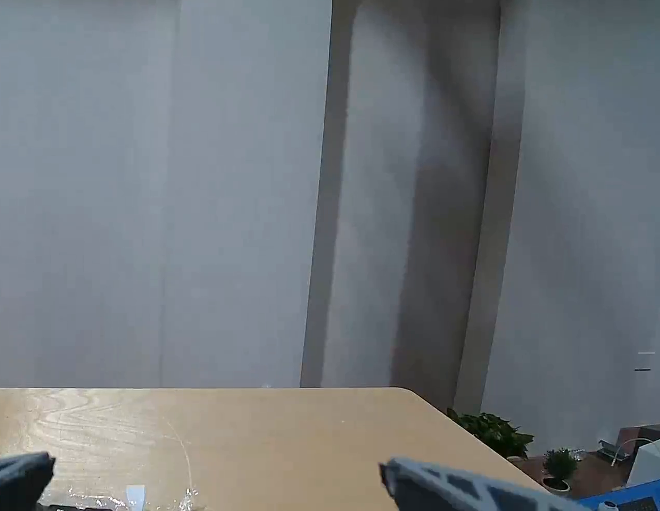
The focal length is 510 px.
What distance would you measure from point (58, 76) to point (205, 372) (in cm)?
117.8

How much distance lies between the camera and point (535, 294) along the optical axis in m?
2.27

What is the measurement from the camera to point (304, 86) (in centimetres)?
177.8

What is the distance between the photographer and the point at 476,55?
225.7 centimetres

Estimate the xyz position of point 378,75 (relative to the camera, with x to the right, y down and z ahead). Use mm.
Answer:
(203, -715, 2097)

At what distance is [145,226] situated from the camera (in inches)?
70.17

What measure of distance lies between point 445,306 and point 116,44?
172.4 centimetres

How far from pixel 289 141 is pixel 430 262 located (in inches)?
34.42

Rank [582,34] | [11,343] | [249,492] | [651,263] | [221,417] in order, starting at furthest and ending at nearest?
[651,263]
[582,34]
[11,343]
[221,417]
[249,492]

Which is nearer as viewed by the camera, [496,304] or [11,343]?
[11,343]

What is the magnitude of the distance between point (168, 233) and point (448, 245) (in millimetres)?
1239

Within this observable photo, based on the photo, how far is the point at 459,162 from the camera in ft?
7.49

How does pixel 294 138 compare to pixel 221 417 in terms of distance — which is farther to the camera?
pixel 294 138

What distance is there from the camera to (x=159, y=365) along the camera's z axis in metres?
1.70

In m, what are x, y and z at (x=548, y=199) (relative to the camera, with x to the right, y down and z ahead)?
(0.914, -0.239, 2.236)

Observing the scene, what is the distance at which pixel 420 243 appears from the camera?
7.410 feet

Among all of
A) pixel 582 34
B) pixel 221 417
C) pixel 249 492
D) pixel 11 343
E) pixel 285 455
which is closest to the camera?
pixel 249 492

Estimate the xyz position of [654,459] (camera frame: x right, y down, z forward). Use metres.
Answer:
(1.085, 0.639, 1.615)

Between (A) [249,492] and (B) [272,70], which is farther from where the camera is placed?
(B) [272,70]

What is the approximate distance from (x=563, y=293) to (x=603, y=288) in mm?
247

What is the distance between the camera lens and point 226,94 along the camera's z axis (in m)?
1.68

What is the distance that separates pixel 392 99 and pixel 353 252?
628 millimetres

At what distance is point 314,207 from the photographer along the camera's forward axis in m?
1.84
